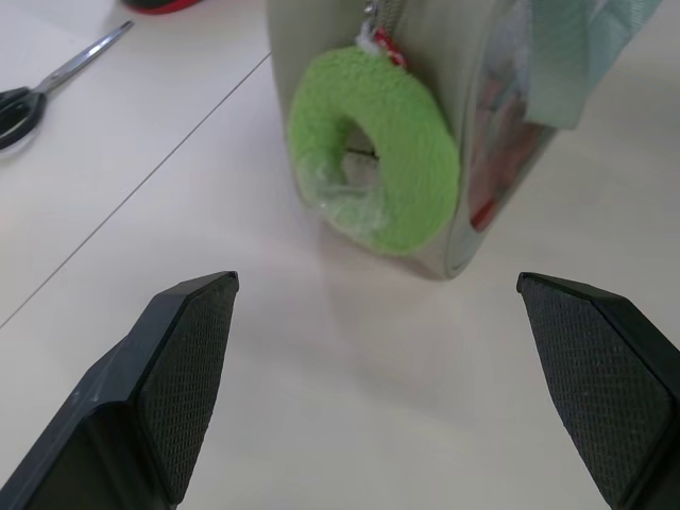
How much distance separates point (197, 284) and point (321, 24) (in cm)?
10.2

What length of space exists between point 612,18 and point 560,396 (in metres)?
0.202

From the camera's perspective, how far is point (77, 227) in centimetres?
26.4

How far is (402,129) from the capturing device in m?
0.122

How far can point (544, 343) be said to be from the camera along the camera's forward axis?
9.1 centimetres

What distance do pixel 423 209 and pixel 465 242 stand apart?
0.088m

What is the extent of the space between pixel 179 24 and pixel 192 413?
39.7cm

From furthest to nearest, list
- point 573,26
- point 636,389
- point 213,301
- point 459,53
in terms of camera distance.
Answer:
point 573,26, point 459,53, point 213,301, point 636,389

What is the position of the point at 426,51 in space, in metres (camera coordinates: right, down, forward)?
(0.025, -0.060, 0.121)

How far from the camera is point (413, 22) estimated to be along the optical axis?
121 mm

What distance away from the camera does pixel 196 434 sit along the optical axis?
73 millimetres

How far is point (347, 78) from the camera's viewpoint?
0.420 feet

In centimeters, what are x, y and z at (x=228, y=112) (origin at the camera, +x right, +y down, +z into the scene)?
(-8.0, -10.5, 30.2)

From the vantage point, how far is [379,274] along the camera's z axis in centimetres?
22.1

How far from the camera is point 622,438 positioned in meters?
0.066

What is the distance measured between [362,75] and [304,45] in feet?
0.128

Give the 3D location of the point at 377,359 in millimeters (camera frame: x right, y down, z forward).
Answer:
(17, 48, 196)

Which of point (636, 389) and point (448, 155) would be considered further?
point (448, 155)

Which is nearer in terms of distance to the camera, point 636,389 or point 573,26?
point 636,389

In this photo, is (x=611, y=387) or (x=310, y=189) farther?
(x=310, y=189)

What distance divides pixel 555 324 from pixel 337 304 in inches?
5.37

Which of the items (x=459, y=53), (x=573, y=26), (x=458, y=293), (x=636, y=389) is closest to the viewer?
(x=636, y=389)

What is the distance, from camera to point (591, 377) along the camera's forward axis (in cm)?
7.4
